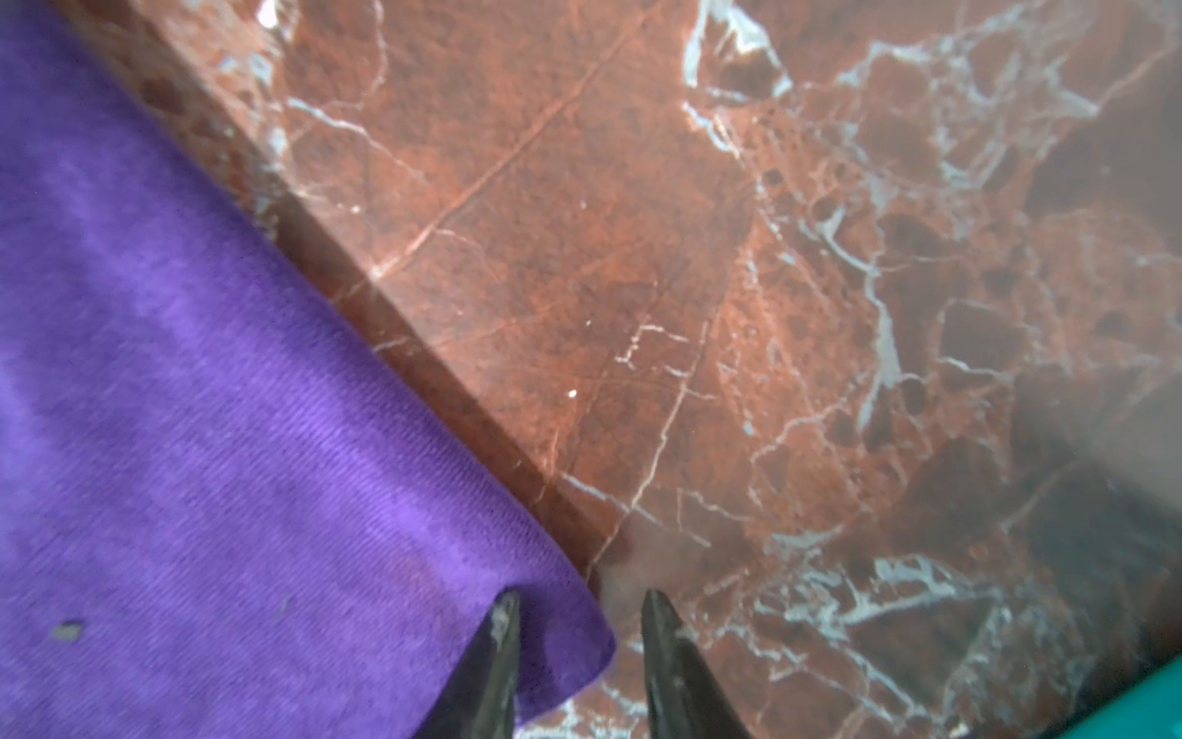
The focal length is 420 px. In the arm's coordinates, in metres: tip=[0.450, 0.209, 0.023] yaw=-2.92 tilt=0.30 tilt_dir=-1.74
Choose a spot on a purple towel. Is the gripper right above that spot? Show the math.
Purple towel: pixel (265, 540)
Where the gripper would land: (568, 595)
Error right in the image ≈ -0.066 m
Error up in the image ≈ 0.018 m
Image right, in the arm's axes = (cos(yaw), sin(yaw)) = (cos(-2.92), sin(-2.92)) = (-0.976, -0.220)
Image up, in the arm's axes = (-sin(yaw), cos(yaw)) = (0.220, -0.976)
Move = error right × image right + error up × image up = -0.066 × (-0.976, -0.220) + 0.018 × (0.220, -0.976) = (0.068, -0.003) m
Goal = tip + move = (0.450, 0.209) + (0.068, -0.003) = (0.518, 0.206) m
Distance to move = √(0.068² + (-0.003)²) = 0.068 m
Lined up (within 0.02 m)? 0.068 ≥ 0.02, so no
